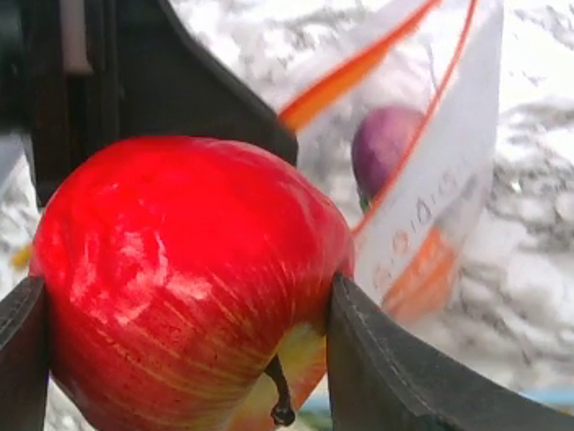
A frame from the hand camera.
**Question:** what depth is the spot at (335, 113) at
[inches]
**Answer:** It's about 21.0 inches away.

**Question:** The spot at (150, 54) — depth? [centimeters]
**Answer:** 20.0 centimeters.

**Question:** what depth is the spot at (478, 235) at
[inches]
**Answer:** About 17.6 inches.

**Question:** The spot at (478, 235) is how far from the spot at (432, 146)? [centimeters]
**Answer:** About 19.3 centimeters.

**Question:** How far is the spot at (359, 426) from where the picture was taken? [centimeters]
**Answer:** 11.7 centimeters.

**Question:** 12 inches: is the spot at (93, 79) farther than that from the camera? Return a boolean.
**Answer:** False

